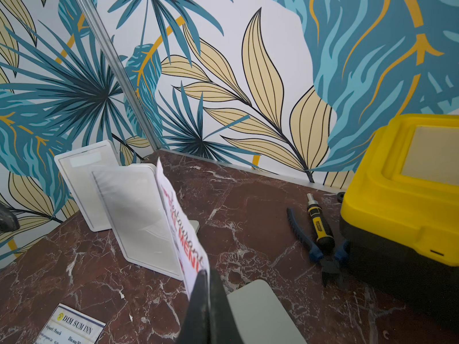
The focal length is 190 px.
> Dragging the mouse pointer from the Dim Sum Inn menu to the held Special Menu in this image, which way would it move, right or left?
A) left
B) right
B
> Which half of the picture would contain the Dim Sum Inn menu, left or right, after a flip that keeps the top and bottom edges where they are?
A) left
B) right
B
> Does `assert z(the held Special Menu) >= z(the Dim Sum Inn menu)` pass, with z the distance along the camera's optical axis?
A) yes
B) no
B
